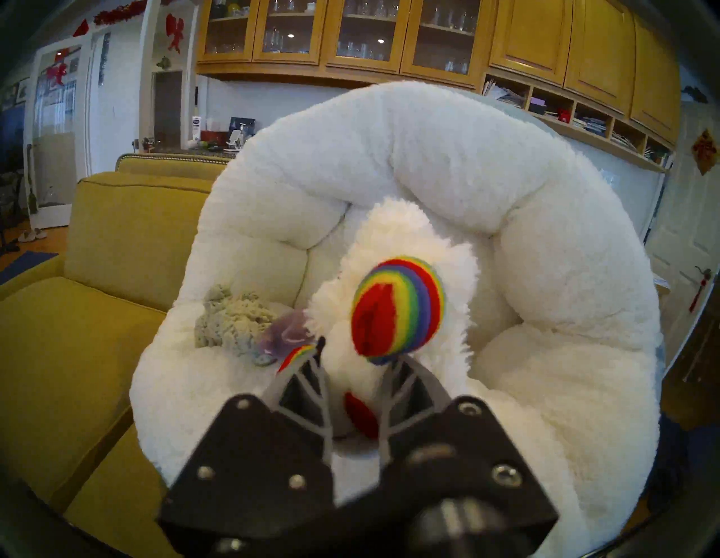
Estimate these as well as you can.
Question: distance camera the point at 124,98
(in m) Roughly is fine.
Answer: About 2.38 m from the camera.

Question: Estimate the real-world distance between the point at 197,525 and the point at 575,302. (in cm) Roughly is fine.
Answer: Straight line: 24 cm.

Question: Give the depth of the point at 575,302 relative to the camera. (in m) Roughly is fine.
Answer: That's 0.18 m.

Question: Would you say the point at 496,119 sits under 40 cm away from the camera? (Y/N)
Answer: Y

